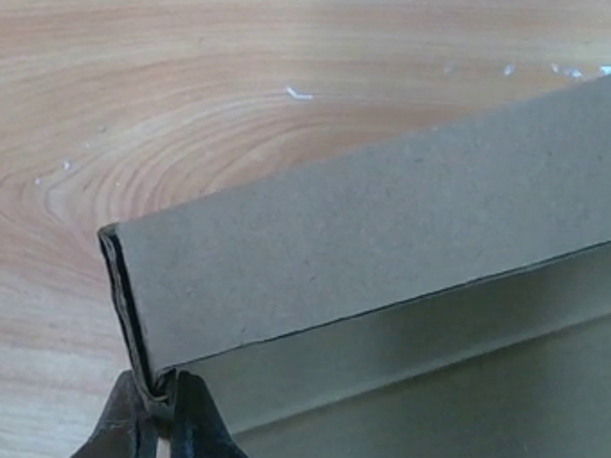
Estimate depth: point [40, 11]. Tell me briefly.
Roughly 0.198 metres from the viewpoint.

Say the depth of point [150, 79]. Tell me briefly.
The camera is 0.198 metres from point [150, 79].

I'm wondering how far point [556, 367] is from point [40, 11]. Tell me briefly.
Looks like 0.156 metres.

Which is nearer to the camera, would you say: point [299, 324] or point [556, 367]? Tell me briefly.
Point [299, 324], it seems.

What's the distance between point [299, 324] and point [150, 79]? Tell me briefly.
Approximately 0.112 metres.

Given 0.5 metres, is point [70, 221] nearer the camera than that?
yes

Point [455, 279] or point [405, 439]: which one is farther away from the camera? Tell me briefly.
Point [405, 439] is more distant.

